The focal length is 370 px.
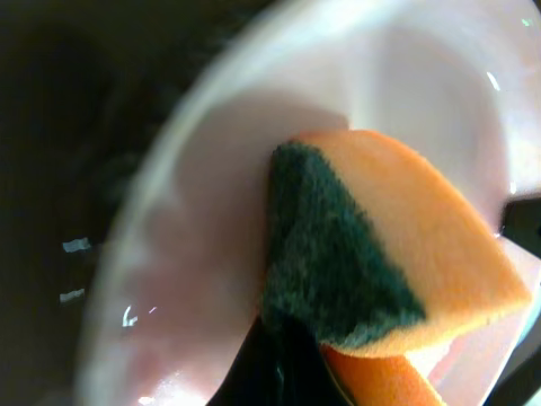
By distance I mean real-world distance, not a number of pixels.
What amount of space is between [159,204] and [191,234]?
0.011m

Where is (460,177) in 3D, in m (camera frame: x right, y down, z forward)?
(0.077, -0.010, 0.145)

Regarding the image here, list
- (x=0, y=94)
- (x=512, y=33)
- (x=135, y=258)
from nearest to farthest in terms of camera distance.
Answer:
(x=0, y=94)
(x=135, y=258)
(x=512, y=33)

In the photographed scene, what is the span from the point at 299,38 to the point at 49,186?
0.067m

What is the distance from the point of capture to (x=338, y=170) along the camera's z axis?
88 mm

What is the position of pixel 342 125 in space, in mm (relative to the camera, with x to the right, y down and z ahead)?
(21, -23, 108)

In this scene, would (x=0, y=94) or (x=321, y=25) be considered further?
(x=321, y=25)

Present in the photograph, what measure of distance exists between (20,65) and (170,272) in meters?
0.052

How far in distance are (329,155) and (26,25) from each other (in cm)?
6.6

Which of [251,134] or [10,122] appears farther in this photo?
[251,134]

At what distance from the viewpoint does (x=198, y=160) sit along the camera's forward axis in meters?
0.088

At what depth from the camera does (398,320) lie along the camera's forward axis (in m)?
0.071

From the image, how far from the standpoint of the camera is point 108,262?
83 millimetres

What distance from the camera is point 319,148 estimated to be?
0.093m

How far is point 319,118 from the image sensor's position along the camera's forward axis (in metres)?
0.103

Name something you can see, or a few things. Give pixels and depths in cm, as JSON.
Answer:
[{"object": "plate", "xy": [215, 193], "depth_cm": 9.2}]

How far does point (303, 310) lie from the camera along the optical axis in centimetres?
8.3

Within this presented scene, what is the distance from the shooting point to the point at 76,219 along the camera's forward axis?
77 millimetres
